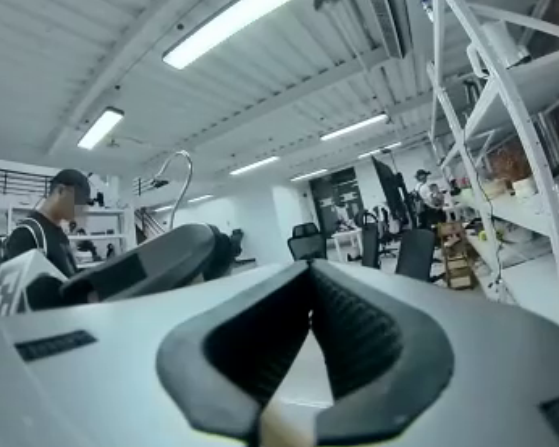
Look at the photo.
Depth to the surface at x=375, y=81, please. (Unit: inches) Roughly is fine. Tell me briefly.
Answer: The distance between the lens and the surface at x=375, y=81 is 116 in.
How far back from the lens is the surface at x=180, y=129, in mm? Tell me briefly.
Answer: The estimated depth of the surface at x=180, y=129 from the camera is 3710 mm.
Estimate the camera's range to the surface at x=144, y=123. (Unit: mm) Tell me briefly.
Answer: The distance from the camera to the surface at x=144, y=123 is 3248 mm.
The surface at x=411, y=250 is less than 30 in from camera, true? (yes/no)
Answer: No.
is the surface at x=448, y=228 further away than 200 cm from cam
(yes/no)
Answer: Yes.
